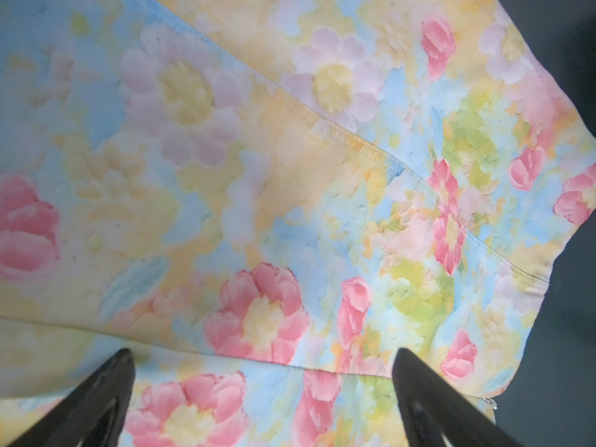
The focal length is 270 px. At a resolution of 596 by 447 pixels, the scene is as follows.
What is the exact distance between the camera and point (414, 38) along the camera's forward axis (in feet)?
0.516

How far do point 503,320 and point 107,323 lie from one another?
10.26 inches

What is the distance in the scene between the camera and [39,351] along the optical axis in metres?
0.086

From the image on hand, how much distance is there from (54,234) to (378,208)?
5.91 inches

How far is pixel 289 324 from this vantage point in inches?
5.09

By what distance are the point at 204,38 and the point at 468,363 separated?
0.250 meters

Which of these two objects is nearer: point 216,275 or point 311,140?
point 216,275

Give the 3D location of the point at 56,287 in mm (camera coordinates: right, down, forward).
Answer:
(-90, 22, 88)

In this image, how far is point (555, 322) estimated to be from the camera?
25.4 cm

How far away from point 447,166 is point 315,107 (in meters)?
0.100

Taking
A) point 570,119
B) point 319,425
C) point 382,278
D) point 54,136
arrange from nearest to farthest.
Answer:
point 54,136 < point 319,425 < point 382,278 < point 570,119

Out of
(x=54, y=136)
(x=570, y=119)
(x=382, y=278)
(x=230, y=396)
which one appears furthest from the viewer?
(x=570, y=119)

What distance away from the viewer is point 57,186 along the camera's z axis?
0.087 meters

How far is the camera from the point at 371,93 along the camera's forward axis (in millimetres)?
147

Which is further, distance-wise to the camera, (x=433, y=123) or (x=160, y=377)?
(x=433, y=123)

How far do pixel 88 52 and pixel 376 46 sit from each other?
133 millimetres

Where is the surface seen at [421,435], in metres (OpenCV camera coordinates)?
(0.037, 0.060, 0.088)

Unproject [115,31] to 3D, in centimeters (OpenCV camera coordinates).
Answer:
(-6.9, -6.7, 9.0)

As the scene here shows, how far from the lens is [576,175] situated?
240 millimetres

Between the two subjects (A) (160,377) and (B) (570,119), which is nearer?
(A) (160,377)

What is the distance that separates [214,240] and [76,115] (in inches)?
2.67

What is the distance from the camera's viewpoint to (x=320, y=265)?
0.141 meters

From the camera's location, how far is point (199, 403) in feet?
0.356
